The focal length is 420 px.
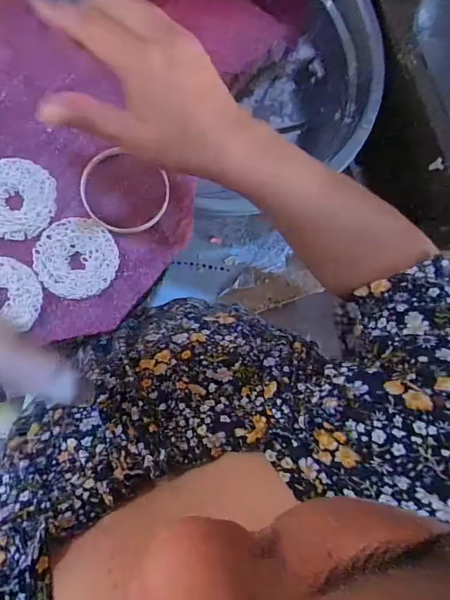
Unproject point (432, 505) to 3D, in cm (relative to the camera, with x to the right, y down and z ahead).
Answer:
(9.7, 9.6, 19.9)

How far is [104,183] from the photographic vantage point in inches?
16.87

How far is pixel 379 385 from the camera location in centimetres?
25.2

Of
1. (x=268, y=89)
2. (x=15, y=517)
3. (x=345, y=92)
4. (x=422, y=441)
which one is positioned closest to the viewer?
(x=422, y=441)

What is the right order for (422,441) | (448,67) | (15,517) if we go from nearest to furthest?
(422,441)
(15,517)
(448,67)

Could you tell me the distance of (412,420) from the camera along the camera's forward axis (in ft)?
0.74

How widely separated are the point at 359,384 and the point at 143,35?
233 millimetres

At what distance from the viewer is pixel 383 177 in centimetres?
65.1

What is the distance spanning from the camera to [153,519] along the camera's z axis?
244 millimetres

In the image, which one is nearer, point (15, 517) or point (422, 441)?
point (422, 441)

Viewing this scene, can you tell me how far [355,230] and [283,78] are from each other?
41.0 cm

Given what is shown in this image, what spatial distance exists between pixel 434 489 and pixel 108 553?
17.7 cm

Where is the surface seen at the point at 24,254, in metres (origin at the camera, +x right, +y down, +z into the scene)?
(-0.200, -0.046, 0.413)

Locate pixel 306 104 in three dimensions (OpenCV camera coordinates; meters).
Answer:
(0.127, -0.305, 0.654)

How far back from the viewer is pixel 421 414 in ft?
0.75

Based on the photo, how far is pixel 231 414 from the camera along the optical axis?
274 mm

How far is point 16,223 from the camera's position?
41.4 cm

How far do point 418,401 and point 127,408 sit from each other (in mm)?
194

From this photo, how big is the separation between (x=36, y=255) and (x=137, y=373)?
177mm

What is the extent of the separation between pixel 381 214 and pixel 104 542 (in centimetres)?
31.5

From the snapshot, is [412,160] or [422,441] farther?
[412,160]

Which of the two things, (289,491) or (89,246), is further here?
(89,246)

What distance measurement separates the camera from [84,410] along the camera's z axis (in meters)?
0.32
